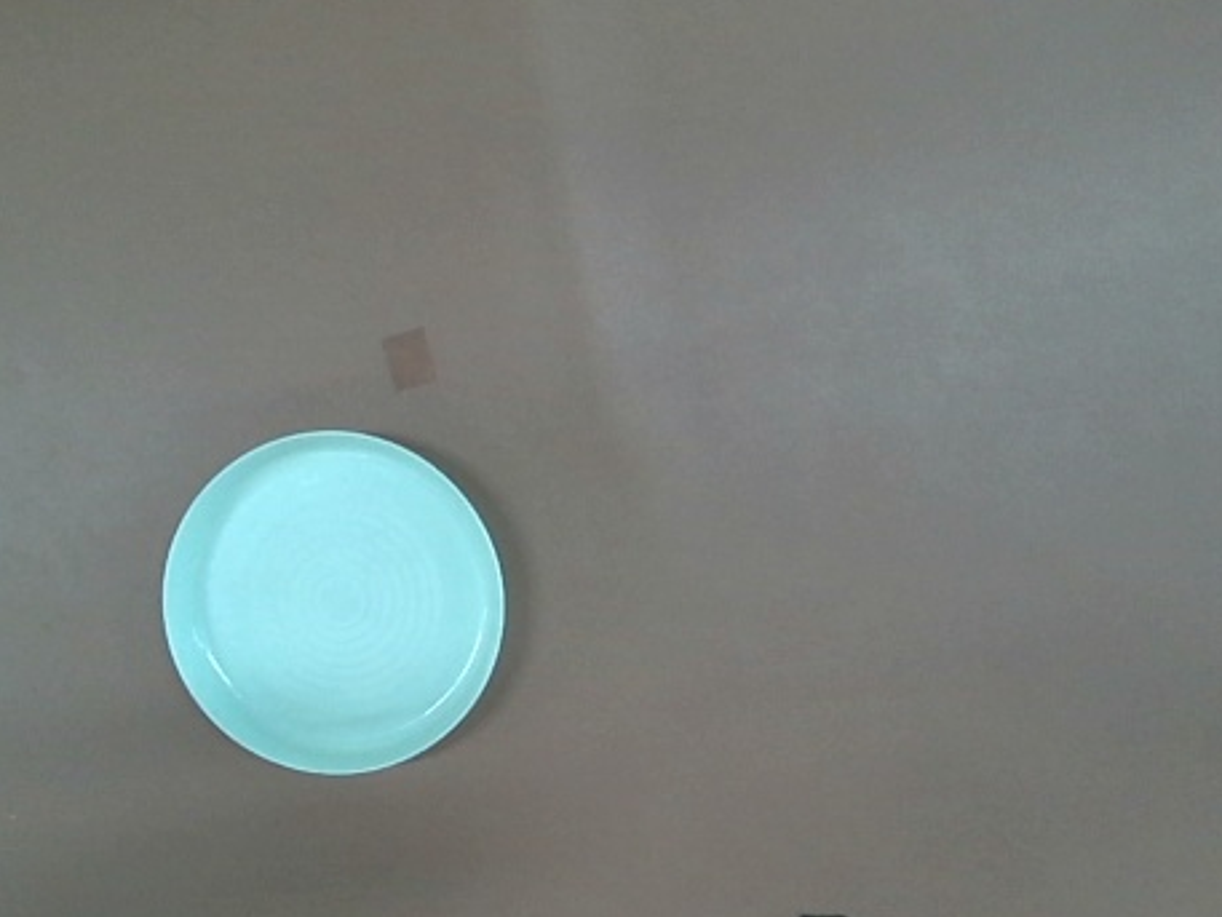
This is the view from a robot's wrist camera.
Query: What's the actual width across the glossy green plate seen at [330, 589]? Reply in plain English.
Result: To fit around the glossy green plate seen at [330, 589], the fingers should spread 19 centimeters.
